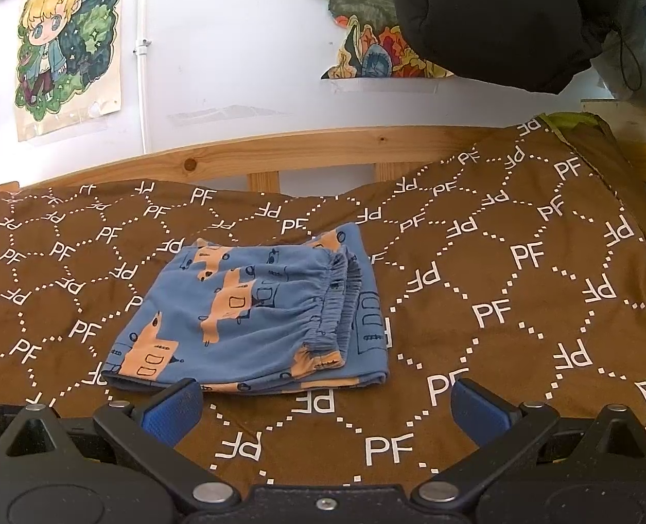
**Question:** What is the distance between the camera and the spot at <121, 177>? [centimeters]
**Answer:** 54.5

**Question:** Tell me the distance from the camera to the spot at <269, 13>. [centimeters]
**Answer:** 54.3

**Question:** Could you tell me how far apart the spot at <121, 177> and the spot at <591, 50> really are? [centimeters]
**Answer:** 66.7

**Question:** At what distance from the camera does the spot at <452, 321> appear? [centimeters]
**Answer:** 29.5

**Question:** Measure how far the spot at <269, 13> and the spot at <142, 360> are from each other. [centimeters]
**Answer:** 56.5

**Question:** In the actual world, the spot at <418, 67> is how far from the spot at <452, 321>? [centimeters]
**Answer:** 47.8

**Question:** which of the spot at <418, 67> and the spot at <142, 360> does the camera see from farther away
**Answer:** spot at <418, 67>

